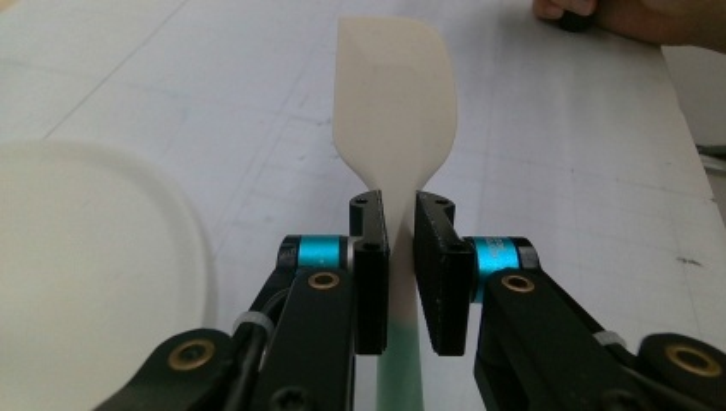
Query: Find the spatula and give the pixel. Don't guess: give "NOT_FOUND" if it isn't shown.
Result: <394, 103>
Query: Calculate the distance from the point at <523, 110> to the point at <687, 357>.
Result: 0.209 meters
